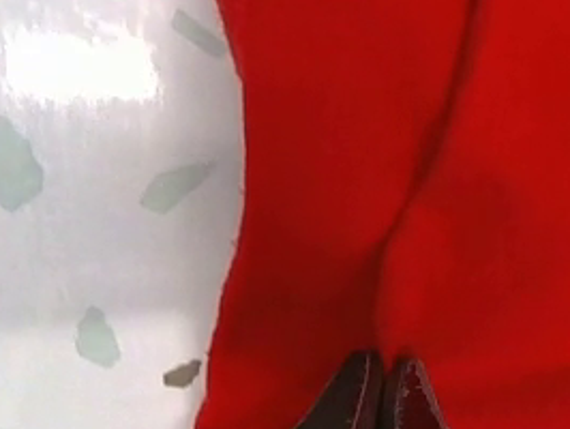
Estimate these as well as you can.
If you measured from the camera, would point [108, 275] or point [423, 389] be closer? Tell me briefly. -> The nearer one is point [423, 389].
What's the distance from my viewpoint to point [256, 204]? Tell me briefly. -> Approximately 15.6cm.
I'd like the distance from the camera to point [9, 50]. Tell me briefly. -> Somewhere near 14.5cm.
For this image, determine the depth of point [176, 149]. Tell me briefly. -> 15.3cm.
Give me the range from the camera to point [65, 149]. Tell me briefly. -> 15.3cm.
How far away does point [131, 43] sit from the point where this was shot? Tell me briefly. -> 14.4cm.
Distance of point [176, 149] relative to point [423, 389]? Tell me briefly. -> ~6.3cm
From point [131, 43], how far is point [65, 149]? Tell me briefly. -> About 2.3cm, straight-line.
